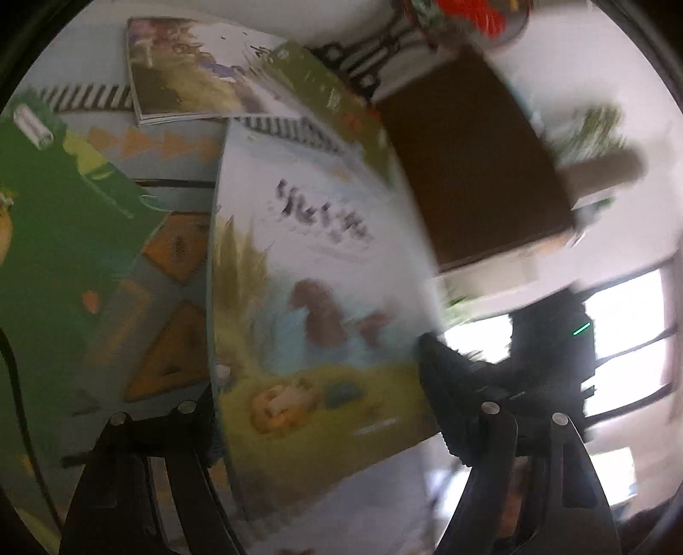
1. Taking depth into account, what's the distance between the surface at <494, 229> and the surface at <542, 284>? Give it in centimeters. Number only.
137.3
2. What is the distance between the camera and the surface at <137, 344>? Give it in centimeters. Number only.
9.2
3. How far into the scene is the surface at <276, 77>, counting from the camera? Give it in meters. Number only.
0.194
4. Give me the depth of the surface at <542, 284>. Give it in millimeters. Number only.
1252
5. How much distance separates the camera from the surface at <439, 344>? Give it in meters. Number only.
0.148
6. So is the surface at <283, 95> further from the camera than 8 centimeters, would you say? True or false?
True.
